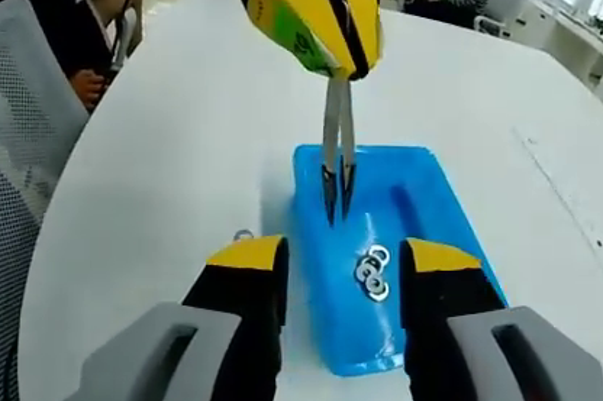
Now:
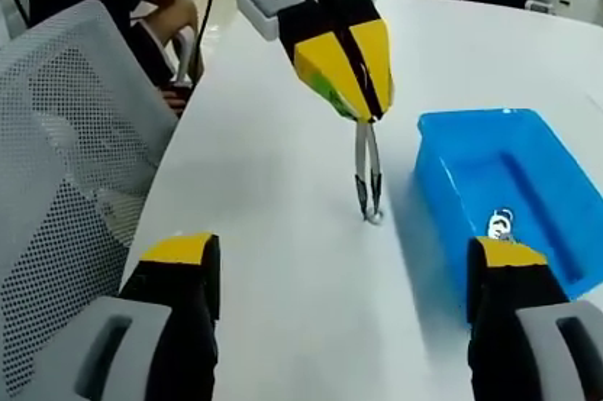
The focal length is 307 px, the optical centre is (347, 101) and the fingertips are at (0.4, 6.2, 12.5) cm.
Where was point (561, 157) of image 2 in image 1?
[449, 201]
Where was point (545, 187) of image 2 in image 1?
[432, 229]
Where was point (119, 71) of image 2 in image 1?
[38, 67]
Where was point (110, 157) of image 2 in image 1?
[27, 152]
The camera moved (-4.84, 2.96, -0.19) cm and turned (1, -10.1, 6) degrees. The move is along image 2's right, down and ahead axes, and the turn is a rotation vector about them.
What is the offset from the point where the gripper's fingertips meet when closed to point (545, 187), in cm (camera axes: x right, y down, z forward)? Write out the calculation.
Same point in image 1: (432, 229)
Lens distortion: too large to triangulate
Estimated depth: about 21.7 cm
Right of the camera: about 17.1 cm
Down from the camera: about 7.4 cm
From the fingertips = (right, down, depth) - fingertips = (17.1, 7.4, 21.7) - (0.4, 6.2, 12.5) = (16.7, 1.2, 9.2) cm
Would the fingertips close on that exact spot? no
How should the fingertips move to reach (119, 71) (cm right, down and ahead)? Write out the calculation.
Same point in image 1: (38, 67)
Lens distortion: too large to triangulate
Estimated depth: about 23.4 cm
Right of the camera: about -21.9 cm
Down from the camera: about -2.9 cm
From the fingertips = (right, down, depth) - fingertips = (-21.9, -2.9, 23.4) - (0.4, 6.2, 12.5) = (-22.3, -9.1, 10.9) cm
Would the fingertips close on that exact spot? no
